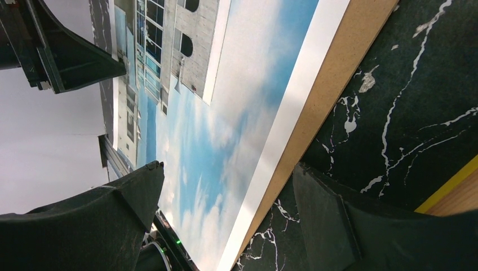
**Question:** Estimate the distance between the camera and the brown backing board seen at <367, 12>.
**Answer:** 10.1 centimetres

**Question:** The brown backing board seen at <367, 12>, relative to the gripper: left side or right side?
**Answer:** right

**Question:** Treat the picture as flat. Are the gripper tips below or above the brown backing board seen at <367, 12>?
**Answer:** below

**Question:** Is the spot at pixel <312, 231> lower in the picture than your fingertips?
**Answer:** yes

